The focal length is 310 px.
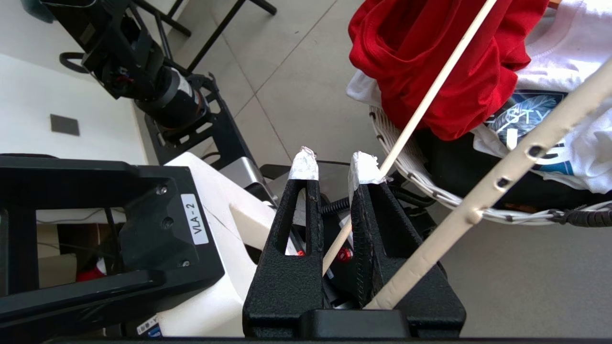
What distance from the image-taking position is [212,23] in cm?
135.7

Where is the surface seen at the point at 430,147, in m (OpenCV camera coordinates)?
(0.179, -0.036, 0.457)

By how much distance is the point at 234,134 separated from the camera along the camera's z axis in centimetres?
53.1

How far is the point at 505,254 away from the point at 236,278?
609 millimetres

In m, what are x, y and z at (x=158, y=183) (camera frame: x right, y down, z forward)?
(-0.102, 0.008, 0.213)

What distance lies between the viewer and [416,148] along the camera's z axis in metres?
0.48

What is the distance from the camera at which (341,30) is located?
94.3cm

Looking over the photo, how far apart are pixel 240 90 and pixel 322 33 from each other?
0.41 metres

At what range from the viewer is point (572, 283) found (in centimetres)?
55.8

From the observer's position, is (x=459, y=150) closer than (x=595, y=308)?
Yes

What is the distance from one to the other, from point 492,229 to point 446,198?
13.34 inches

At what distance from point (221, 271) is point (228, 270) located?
1.1 centimetres

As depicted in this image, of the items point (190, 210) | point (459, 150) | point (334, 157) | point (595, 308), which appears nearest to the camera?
point (190, 210)

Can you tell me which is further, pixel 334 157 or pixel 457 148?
pixel 334 157

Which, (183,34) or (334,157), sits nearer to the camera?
(334,157)

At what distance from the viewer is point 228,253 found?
8.94 inches

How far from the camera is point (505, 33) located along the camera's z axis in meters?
0.32

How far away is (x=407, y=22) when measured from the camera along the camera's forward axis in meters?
0.38

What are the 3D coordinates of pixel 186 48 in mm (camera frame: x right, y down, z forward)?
(-576, -587, 1470)

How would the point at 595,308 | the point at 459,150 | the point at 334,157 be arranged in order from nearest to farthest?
the point at 459,150, the point at 595,308, the point at 334,157

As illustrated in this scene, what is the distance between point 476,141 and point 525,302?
0.40 metres

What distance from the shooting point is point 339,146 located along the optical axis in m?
0.90

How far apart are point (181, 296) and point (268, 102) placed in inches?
38.32
